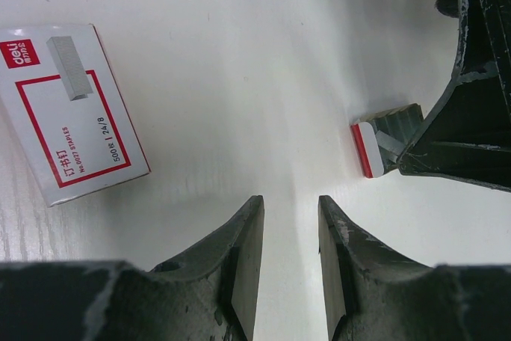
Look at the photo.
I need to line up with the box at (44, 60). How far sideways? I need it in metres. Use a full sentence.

Compared with the fingertips, the box at (44, 60) sits off to the side by 0.096 metres to the left.

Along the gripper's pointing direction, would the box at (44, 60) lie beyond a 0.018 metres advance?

Yes.

